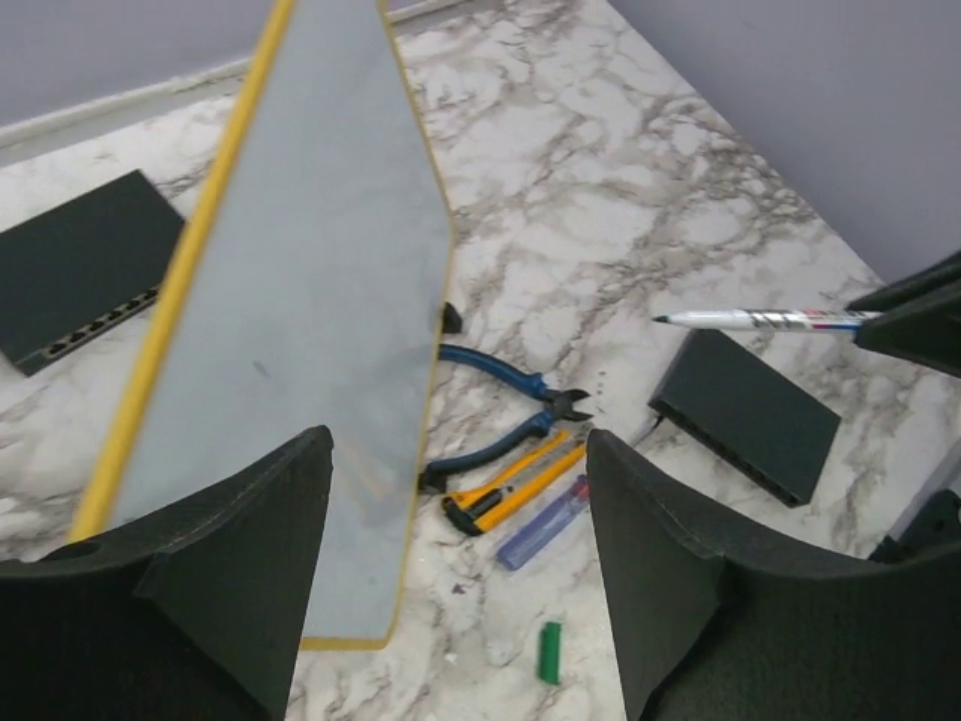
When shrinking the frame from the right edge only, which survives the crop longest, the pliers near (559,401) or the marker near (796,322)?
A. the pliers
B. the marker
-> A.
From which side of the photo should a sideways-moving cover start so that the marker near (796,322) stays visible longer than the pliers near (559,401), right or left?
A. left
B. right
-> A.
